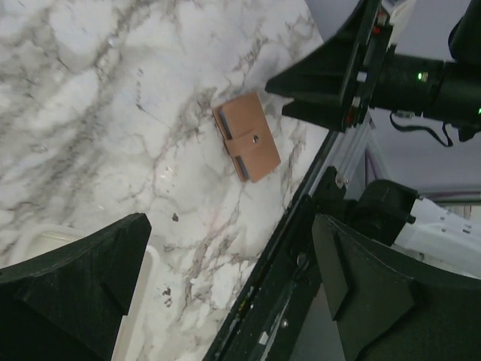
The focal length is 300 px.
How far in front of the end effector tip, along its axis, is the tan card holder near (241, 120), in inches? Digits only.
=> 8.3
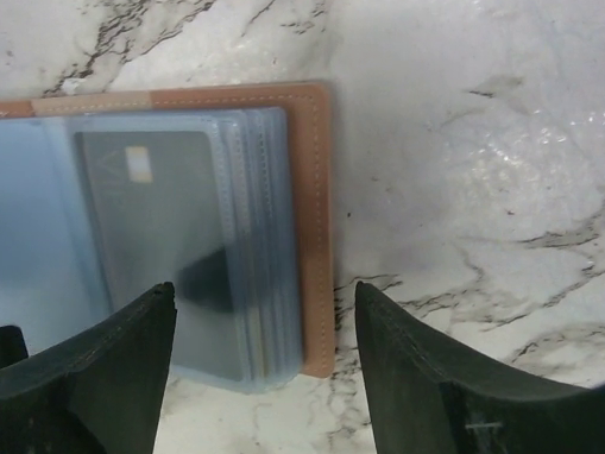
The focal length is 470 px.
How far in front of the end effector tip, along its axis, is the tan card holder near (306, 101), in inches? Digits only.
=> 1.6
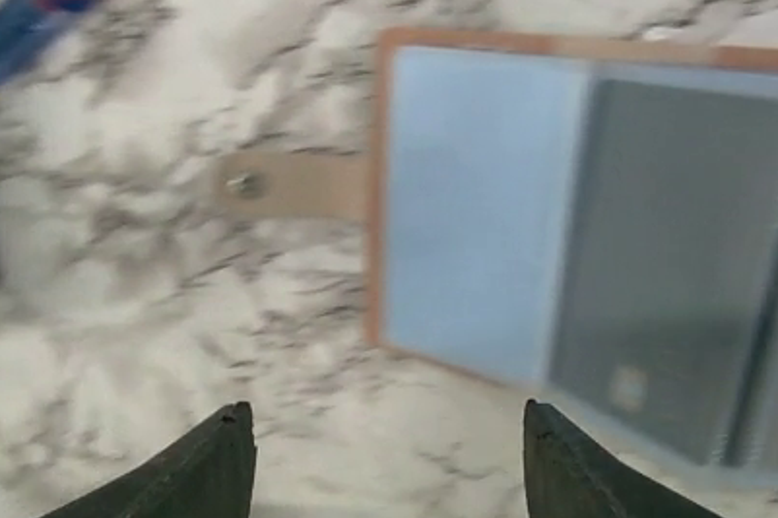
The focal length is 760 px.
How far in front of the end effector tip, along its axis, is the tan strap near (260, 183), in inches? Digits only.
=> 5.6
